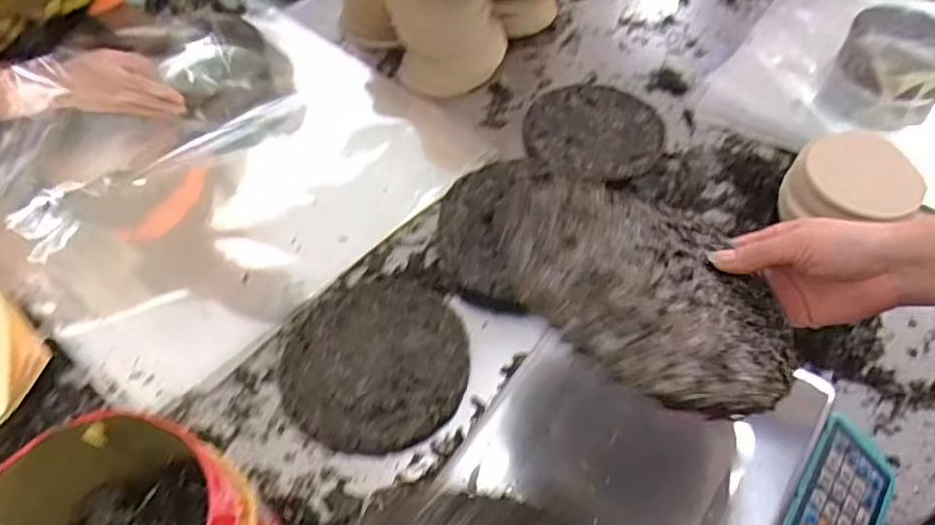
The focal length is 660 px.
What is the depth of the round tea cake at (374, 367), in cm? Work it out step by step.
Opposite edges: (277, 369), (470, 369)
True size ≈ 21.2 cm
Size in the image = 470 - 277 = 193 px
Depth = focal length * true size / size in the image = 660 * 21.2 / 193 = 72.5 cm
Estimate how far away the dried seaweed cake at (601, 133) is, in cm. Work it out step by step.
Opposite edges: (525, 114), (664, 150)
True size ≈ 20.5 cm
Size in the image = sqrt((664 - 525)^2 + (150 - 114)^2) = 144 px
Depth = focal length * true size / size in the image = 660 * 20.5 / 144 = 94.0 cm
